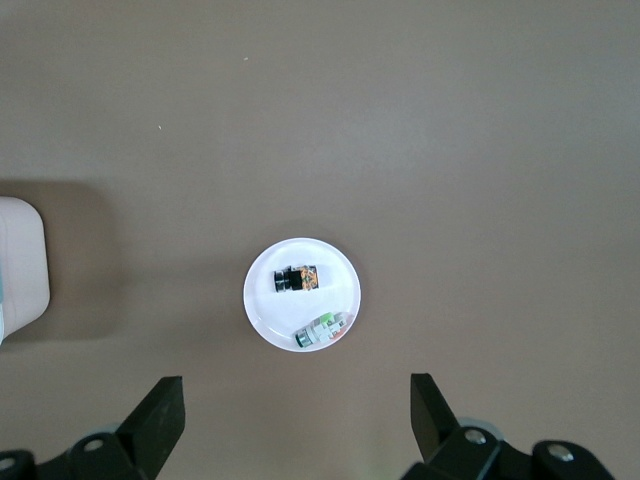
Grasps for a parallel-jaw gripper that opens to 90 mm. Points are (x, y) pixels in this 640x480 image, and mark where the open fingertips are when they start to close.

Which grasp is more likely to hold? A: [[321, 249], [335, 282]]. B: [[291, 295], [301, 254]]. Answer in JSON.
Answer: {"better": "B", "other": "misses"}

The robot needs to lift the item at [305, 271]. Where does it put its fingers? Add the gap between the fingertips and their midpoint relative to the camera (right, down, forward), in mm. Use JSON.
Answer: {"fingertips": [[295, 260], [298, 293]], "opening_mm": 53, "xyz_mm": [-40, 56, 616]}

